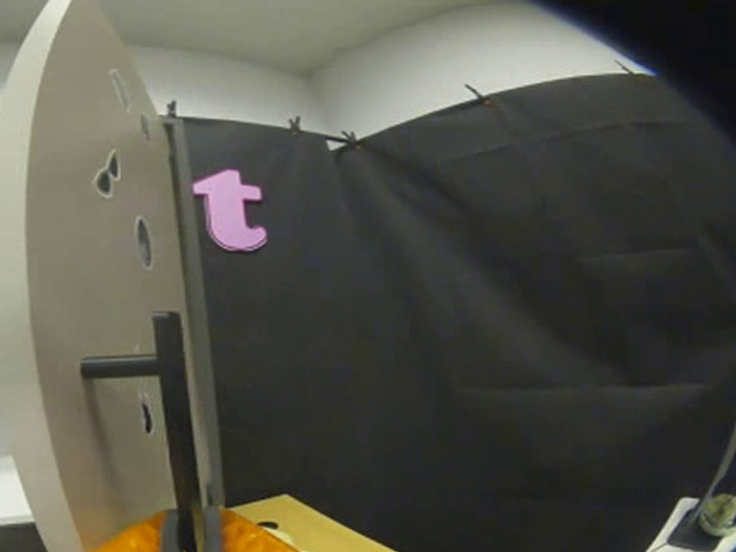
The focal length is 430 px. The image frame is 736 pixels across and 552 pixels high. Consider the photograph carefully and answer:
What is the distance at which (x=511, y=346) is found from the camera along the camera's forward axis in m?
1.13

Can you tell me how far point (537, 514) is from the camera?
967mm

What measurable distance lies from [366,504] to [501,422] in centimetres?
54.0

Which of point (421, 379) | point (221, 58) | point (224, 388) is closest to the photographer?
point (224, 388)

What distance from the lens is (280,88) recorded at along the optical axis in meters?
2.68

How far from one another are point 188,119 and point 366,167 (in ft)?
2.00

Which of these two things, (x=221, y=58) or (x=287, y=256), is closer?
(x=287, y=256)

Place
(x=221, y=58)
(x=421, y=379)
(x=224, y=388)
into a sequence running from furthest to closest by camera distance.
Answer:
(x=221, y=58)
(x=421, y=379)
(x=224, y=388)

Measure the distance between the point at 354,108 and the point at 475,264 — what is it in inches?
72.05

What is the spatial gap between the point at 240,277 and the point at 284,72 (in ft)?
7.81

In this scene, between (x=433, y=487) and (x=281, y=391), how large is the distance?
1.914 ft

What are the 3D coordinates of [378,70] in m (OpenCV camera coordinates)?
(0.218, -1.480, 2.445)

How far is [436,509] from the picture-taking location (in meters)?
1.13

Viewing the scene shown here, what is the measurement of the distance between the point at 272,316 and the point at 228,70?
7.123 ft

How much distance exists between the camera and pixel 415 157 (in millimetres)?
1373

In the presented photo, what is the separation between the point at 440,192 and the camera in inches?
51.57

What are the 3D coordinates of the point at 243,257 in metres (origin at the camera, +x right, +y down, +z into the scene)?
(-0.323, -0.059, 1.104)

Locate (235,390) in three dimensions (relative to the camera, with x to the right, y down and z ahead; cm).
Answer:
(-32.7, 32.8, 100.4)

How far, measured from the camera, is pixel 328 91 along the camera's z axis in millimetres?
2752

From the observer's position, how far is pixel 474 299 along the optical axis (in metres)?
1.21

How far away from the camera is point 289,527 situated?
0.83 meters

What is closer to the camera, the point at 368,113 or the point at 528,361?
the point at 528,361

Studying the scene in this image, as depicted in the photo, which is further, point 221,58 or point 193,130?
point 221,58
